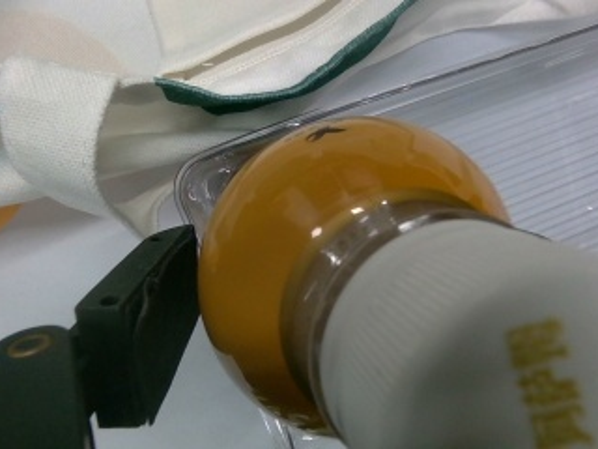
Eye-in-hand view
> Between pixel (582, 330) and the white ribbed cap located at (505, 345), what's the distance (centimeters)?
1 cm.
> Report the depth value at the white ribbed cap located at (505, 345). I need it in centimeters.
5 cm.
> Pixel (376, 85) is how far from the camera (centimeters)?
20 cm.
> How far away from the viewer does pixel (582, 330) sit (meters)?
0.05 m.
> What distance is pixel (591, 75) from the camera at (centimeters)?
22 cm.
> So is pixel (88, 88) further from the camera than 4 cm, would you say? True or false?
True.
